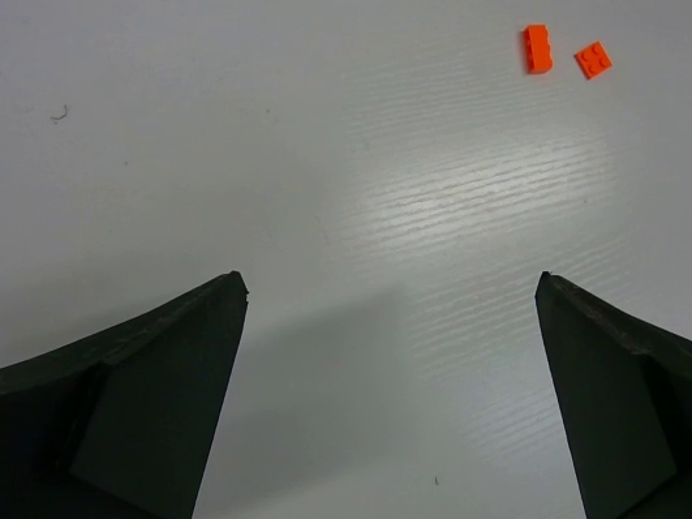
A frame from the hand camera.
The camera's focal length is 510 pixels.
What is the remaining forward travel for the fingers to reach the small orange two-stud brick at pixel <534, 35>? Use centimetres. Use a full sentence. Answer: In the pointing direction, the distance still to close between the jaws and the small orange two-stud brick at pixel <534, 35> is 17 cm.
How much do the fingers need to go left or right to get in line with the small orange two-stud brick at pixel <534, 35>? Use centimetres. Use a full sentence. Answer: Laterally, the small orange two-stud brick at pixel <534, 35> lies away from the gripper tips by 7 cm right.
